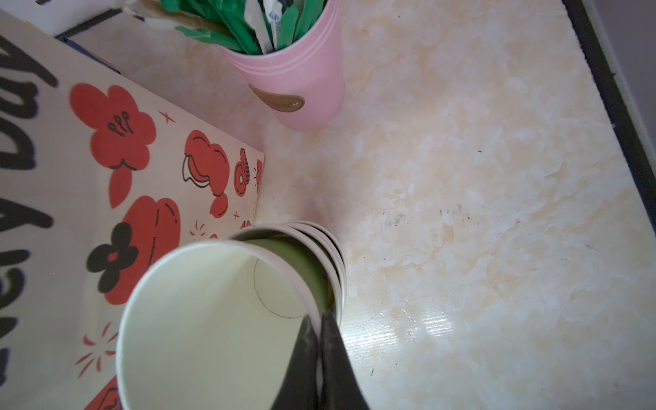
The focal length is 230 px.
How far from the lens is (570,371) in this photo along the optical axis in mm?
255

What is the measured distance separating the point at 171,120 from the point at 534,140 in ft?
1.218

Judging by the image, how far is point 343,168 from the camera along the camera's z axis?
0.992ft

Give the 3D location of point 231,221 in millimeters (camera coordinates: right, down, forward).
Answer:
(-87, 25, 231)

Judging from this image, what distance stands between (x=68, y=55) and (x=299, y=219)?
242 mm

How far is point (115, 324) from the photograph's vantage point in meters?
0.119

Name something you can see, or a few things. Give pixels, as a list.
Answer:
- top cup (213,319)

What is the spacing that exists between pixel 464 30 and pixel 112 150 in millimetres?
376

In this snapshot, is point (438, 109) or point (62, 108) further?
point (438, 109)

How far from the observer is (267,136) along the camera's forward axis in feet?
1.050

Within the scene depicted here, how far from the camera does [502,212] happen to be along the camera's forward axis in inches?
10.72

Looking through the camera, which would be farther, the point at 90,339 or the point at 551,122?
the point at 551,122

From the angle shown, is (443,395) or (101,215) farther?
(443,395)

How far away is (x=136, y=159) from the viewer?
0.394ft

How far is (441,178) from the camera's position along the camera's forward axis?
11.18 inches

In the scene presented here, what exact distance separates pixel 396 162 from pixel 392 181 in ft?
0.078

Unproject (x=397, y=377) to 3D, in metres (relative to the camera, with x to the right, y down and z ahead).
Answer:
(0.096, 0.208, 0.280)

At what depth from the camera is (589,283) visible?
0.840ft
